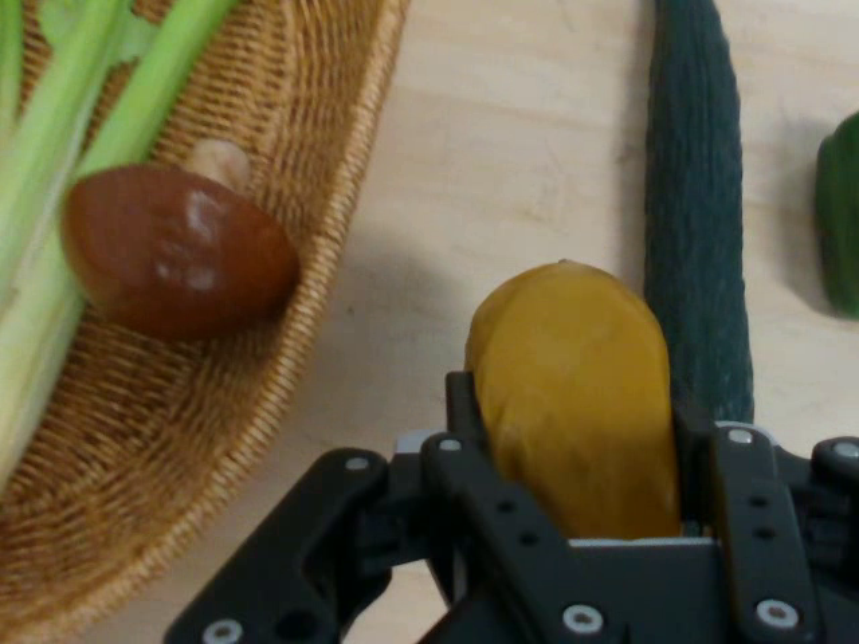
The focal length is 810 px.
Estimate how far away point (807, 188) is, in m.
0.333
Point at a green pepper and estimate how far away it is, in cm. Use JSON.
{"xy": [838, 215], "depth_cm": 31.2}
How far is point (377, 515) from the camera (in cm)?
13.7
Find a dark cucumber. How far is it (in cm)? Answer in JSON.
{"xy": [695, 187], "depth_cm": 30.9}
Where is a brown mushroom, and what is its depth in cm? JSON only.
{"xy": [173, 247], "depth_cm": 24.6}
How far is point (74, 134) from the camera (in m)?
0.302
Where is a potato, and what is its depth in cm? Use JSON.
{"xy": [575, 393], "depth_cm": 16.4}
